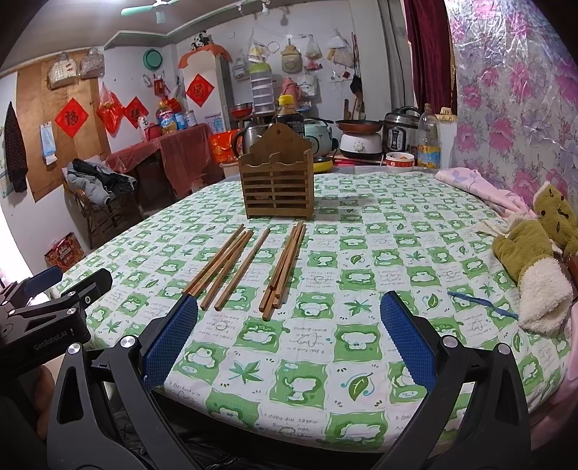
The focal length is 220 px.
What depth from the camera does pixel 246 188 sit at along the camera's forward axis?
46.3 cm

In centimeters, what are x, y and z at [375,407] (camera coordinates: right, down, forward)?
(6.4, 13.3, 11.9)

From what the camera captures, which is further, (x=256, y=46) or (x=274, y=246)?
(x=256, y=46)

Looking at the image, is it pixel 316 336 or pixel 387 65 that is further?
pixel 387 65

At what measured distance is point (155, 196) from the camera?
93.72 inches

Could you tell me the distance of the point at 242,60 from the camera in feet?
7.016

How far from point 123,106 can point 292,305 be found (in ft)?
9.899

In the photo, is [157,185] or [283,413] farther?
[157,185]

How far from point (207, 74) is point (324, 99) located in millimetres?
1445

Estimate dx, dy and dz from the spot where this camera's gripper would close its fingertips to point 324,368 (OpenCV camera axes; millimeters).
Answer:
(28, 80, 33)

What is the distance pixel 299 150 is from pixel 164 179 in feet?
5.753

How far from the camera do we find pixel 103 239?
1.457 metres

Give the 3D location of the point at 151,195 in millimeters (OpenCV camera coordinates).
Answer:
(-1672, -432, 2308)

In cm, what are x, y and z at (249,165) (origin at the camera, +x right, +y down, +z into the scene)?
(-8.3, -13.6, 43.7)

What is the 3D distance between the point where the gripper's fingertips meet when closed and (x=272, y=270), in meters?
0.180

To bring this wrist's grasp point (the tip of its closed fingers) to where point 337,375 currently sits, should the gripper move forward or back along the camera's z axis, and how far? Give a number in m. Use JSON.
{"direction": "forward", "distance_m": 0.024}

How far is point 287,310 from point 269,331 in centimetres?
3.4

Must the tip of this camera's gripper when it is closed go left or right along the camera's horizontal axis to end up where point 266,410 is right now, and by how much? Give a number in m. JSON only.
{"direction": "left", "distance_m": 0.019}

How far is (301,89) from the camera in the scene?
7.023ft

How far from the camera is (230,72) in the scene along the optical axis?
224.4cm

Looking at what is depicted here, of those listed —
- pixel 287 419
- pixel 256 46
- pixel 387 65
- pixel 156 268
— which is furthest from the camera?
pixel 256 46

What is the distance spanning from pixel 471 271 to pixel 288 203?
0.359m

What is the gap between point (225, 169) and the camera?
7.317 feet

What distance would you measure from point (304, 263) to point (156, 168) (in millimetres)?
2233

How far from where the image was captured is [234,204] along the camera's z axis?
583 mm

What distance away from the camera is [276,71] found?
2161 mm

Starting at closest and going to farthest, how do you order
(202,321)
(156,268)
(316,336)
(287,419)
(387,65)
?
1. (287,419)
2. (316,336)
3. (202,321)
4. (156,268)
5. (387,65)
